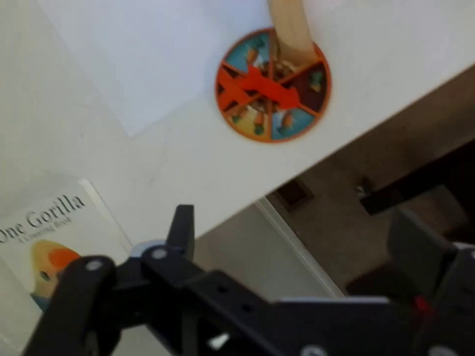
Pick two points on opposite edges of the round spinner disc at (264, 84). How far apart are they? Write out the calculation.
Actual size ≈ 9.6 cm
Opposite edges: (218, 68), (326, 106)
Size in pixels = sqrt((326 - 218)^2 + (106 - 68)^2) = 114 px
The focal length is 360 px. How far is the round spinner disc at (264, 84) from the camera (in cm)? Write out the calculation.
Distance from the camera = focal length * actual size / size in pixels = 360 * 9.6 / 114 = 30.3 cm
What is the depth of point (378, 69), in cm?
28.6
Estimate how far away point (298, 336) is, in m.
0.07
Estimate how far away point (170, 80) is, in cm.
32.4
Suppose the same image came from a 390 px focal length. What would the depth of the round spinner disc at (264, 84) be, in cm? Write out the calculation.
Distance from the camera = focal length * actual size / size in pixels = 390 * 9.6 / 114 = 32.8 cm
